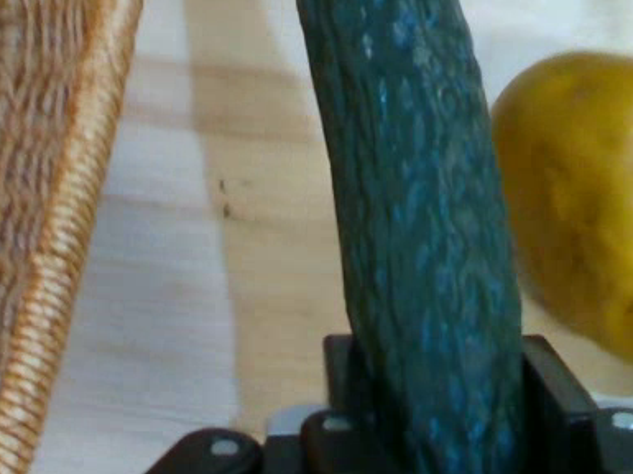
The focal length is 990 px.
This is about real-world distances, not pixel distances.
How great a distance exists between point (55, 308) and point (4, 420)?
0.081ft

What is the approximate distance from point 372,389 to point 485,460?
0.065 ft

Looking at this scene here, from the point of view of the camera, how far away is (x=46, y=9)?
0.965ft

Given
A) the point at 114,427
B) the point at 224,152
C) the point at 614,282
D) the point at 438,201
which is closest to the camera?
the point at 438,201

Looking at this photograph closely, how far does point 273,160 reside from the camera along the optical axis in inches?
11.77

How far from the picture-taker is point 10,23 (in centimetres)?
29.6

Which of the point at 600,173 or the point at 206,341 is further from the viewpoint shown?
the point at 206,341

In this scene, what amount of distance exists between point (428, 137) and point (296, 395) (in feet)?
0.458

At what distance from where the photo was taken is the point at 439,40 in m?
0.157

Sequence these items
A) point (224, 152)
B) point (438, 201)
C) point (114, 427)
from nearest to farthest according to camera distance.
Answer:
point (438, 201) → point (114, 427) → point (224, 152)

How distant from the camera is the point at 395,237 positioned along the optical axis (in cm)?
15.3

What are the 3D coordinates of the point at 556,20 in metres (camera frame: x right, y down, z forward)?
(0.075, -0.068, 0.320)

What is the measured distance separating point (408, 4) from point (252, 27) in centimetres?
16.4

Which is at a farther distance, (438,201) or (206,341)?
(206,341)

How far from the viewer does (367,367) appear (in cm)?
16.0

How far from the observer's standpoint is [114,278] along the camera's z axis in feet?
0.933

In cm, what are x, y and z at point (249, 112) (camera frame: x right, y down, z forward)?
(-2.1, -3.8, 30.3)

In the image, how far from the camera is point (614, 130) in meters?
0.251

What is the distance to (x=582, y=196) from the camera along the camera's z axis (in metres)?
0.251

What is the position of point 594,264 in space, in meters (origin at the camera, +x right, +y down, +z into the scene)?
(0.068, 0.007, 0.251)

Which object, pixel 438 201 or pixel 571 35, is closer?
pixel 438 201

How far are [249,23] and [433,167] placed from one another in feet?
0.568

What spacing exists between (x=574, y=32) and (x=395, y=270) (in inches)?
7.59
